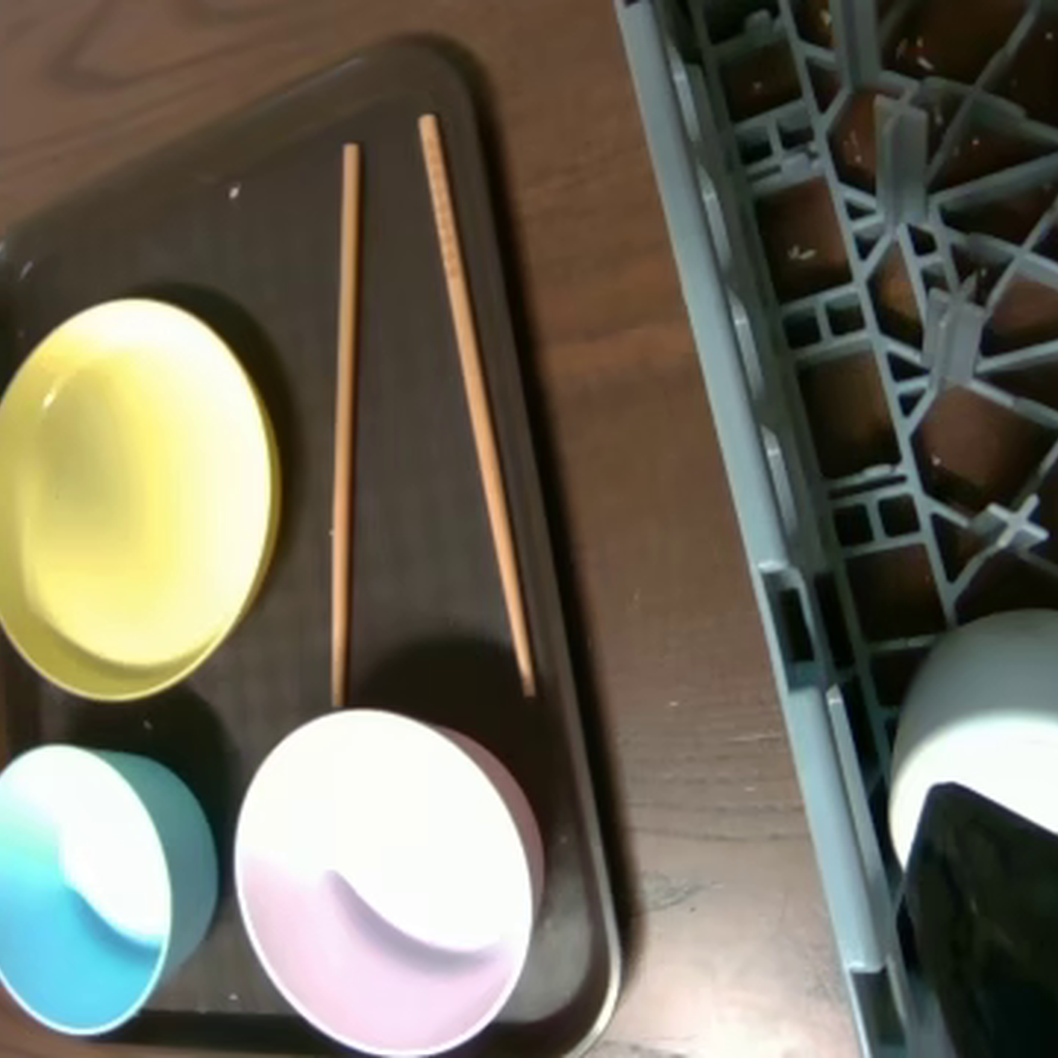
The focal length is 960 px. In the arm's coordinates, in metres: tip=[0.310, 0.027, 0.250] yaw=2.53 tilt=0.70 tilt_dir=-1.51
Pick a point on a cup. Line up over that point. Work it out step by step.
Cup: pixel (92, 839)
Spot straight below the gripper: (778, 693)
Error right in the image ~ -0.307 m
Error up in the image ~ -0.080 m
Image right, in the arm's axes = (cos(yaw), sin(yaw)) = (cos(2.53), sin(2.53)) = (-0.819, 0.574)
Image up, in the arm's axes = (-sin(yaw), cos(yaw)) = (-0.574, -0.819)
Move = error right * image right + error up * image up = -0.307 * (-0.819, 0.574) + (-0.080) * (-0.574, -0.819) = (0.297, -0.111) m
Target = tip + move = (0.310, 0.027) + (0.297, -0.111) = (0.607, -0.084) m
Length of the move = sqrt(0.297**2 + (-0.111)**2) = 0.317 m
Lined up before moving (within 0.02 m)? 0.317 >= 0.02, so no
